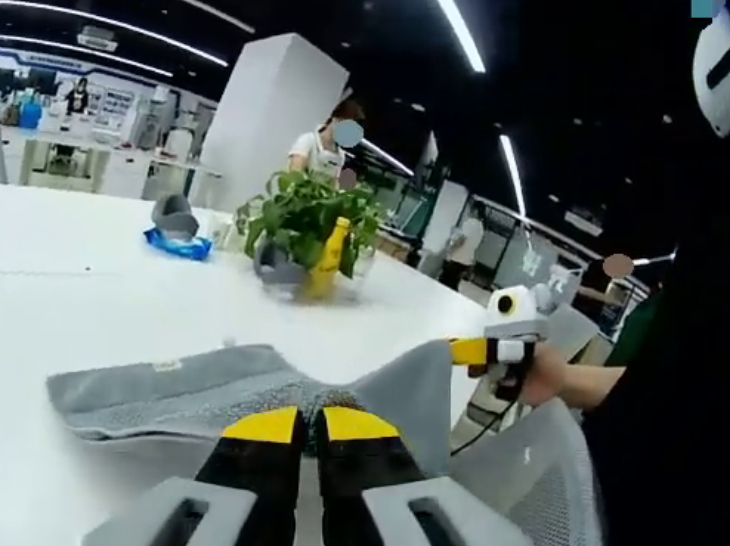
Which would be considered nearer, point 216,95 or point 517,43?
point 517,43

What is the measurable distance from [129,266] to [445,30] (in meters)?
3.078

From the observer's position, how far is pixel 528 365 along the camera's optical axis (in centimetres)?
31.6

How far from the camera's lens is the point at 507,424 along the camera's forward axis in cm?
101.4

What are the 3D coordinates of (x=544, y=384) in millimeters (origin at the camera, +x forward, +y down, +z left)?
(316, 133, -221)

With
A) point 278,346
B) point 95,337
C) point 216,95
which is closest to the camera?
point 95,337

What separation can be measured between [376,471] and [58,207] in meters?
0.959

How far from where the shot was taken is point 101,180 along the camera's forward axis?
191.3 cm

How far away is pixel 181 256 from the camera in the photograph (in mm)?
646

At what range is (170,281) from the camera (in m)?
0.522

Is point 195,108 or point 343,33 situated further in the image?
point 195,108

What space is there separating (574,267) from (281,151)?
5279mm

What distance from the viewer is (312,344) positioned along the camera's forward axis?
1.822ft

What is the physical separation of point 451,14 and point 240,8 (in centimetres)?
261.6

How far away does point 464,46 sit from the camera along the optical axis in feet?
6.215

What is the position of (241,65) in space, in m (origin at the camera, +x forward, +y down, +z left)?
(3.193, -2.731, 1.521)

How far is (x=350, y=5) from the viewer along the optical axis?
2.203m
